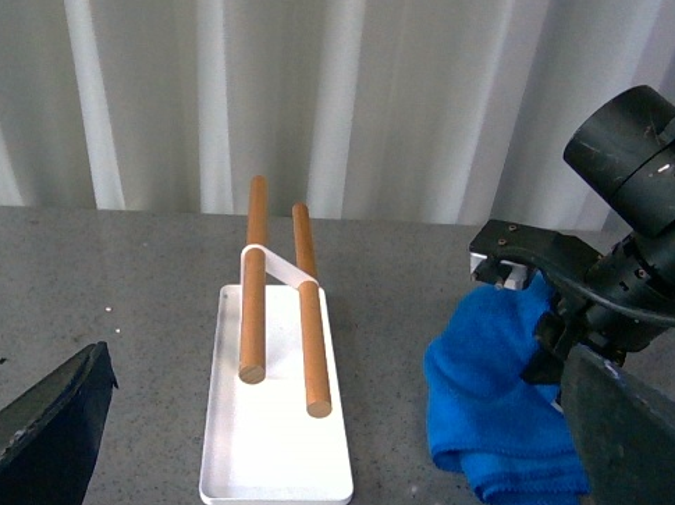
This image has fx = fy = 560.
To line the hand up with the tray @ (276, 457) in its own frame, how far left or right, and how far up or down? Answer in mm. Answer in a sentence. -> To center the tray @ (276, 457) on the tool axis, the gripper moves 12 mm left and 269 mm down.
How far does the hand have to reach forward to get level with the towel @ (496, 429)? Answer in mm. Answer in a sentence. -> Along where the gripper points, the separation between its tips and the towel @ (496, 429) is 187 mm.
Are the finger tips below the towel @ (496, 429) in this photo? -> Nope.
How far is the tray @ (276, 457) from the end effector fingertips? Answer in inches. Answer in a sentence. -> From the fingertips, the distance to the tray @ (276, 457) comes to 13.2 in.
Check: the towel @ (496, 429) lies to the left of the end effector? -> Nope
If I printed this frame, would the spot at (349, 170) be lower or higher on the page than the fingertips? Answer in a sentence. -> The spot at (349, 170) is higher in the frame.
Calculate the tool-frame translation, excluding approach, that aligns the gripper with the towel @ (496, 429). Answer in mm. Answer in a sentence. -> To center the towel @ (496, 429) on the tool axis, the gripper moves 138 mm right and 224 mm down.
